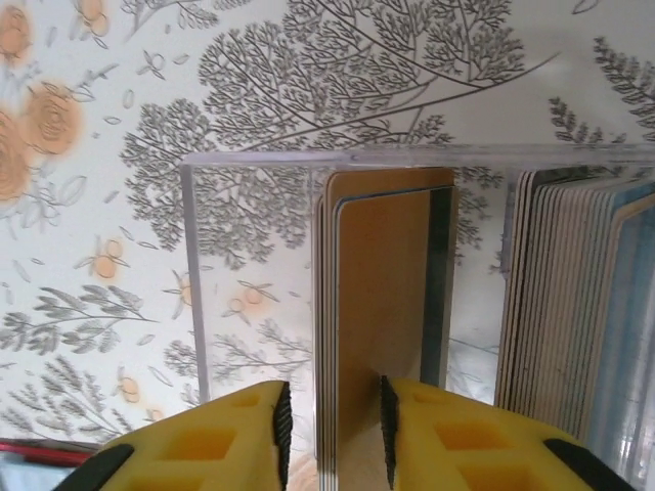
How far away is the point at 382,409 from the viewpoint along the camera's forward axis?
9.0cm

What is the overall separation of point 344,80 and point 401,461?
11.2 cm

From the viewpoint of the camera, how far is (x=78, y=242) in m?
0.184

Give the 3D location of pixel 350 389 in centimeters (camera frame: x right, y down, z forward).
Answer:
(0.4, 3.2, 8.8)

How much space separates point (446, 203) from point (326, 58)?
0.204 feet

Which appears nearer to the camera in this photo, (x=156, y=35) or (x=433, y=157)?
(x=433, y=157)

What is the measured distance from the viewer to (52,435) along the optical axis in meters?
0.221

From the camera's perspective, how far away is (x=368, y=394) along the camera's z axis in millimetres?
95

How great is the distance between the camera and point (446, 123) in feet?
0.410

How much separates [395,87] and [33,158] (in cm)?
16.7

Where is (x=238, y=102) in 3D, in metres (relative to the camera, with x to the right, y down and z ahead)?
(-0.033, -0.052, 0.145)

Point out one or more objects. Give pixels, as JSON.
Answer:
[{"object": "clear plastic box", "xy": [266, 160]}]

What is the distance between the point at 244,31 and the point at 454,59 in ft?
0.239

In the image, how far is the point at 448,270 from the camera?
0.427 ft

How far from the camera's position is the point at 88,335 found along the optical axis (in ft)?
0.640

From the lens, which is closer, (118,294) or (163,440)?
(163,440)

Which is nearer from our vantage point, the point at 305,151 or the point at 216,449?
the point at 216,449

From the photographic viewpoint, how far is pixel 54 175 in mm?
180
